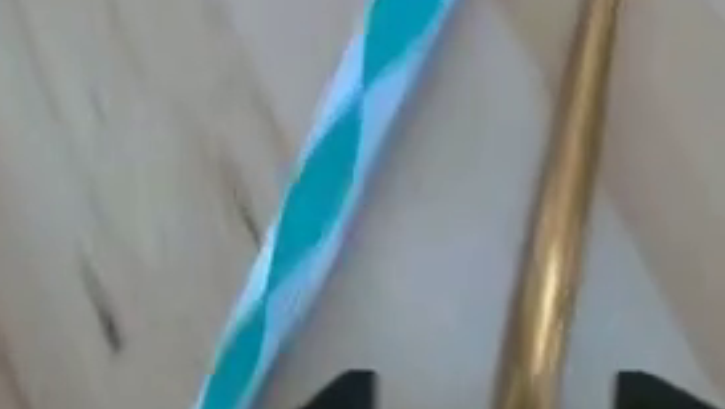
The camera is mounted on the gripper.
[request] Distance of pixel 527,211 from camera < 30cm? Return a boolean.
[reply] True
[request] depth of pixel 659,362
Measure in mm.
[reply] Around 135mm
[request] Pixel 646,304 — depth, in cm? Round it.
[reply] Around 14cm
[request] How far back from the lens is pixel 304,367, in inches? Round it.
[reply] Around 5in
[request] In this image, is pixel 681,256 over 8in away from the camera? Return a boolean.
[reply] False
